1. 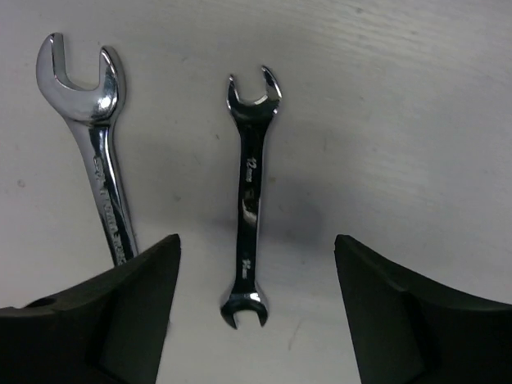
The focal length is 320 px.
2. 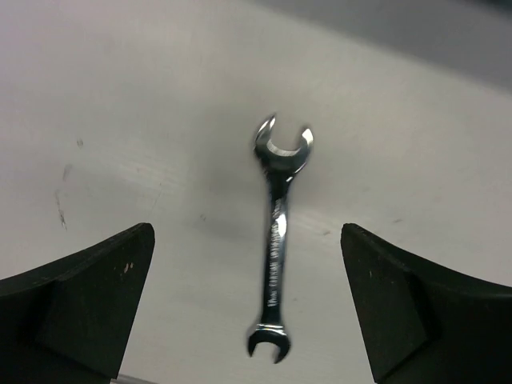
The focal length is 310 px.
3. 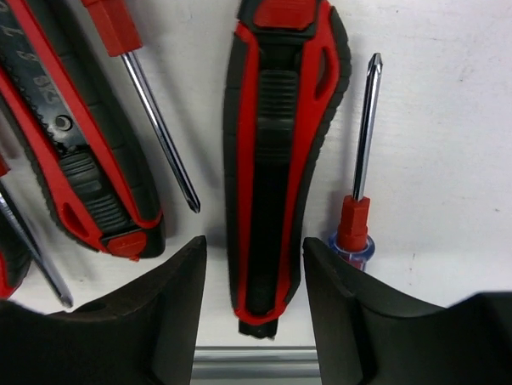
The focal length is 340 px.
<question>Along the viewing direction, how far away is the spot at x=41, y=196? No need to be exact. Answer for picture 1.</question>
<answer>approx. 176 millimetres</answer>
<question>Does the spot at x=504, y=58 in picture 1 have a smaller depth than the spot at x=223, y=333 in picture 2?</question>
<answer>yes</answer>
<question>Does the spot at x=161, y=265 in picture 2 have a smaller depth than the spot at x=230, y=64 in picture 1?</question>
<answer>no</answer>
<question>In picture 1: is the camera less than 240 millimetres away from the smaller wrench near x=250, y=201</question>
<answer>yes</answer>
